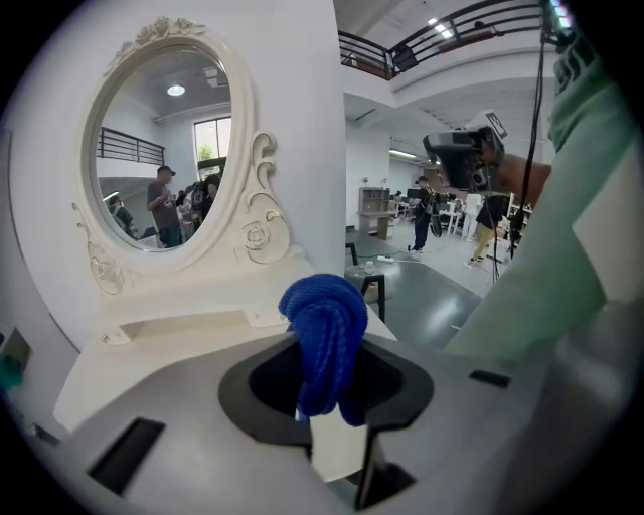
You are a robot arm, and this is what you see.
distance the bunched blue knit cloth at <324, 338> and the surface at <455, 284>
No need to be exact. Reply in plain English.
They're about 245 cm apart.
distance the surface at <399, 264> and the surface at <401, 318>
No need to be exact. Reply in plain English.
They're about 115 cm apart.
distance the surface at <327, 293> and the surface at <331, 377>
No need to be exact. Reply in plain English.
They're about 5 cm apart.
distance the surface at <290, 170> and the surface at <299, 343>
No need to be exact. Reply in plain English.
They're about 40 cm apart.
